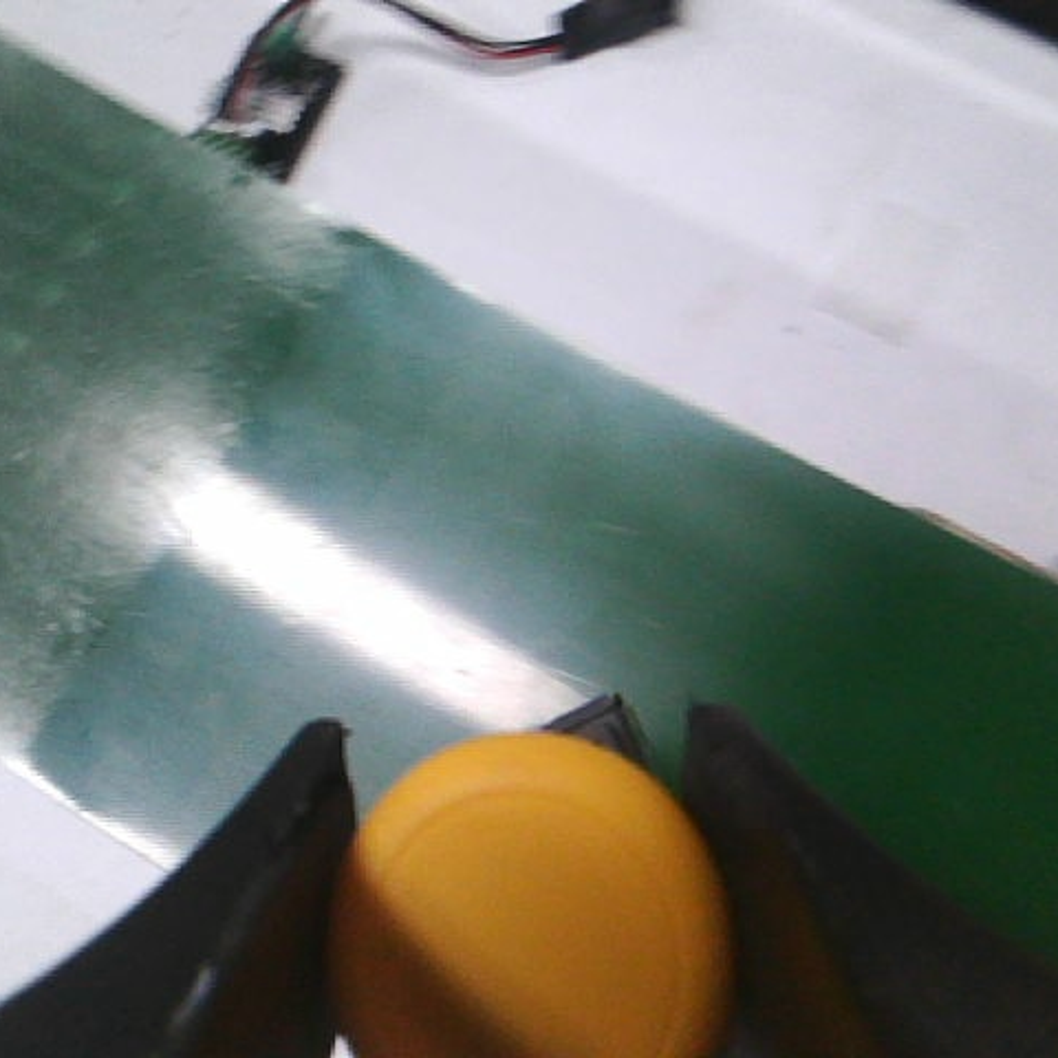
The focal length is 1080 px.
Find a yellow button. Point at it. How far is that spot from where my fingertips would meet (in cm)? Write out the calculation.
Where the fingertips would meet: pixel (536, 801), depth ≈ 11.7 cm
Yellow button: pixel (532, 902), depth ≈ 9.4 cm
Ahead = object depth − fingertip depth = 9.4 − 11.7 = -2.3 cm
Right of the fingertips ≈ -0.1 cm
Down from the fingertips ≈ 0.2 cm
Distance = √(ahead² + right² + down²) = √((-2.3)² + (-0.1)² + 0.2²) = 2.3 cm
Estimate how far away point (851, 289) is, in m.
0.328
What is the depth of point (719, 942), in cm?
9.3
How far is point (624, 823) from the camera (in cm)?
9.6
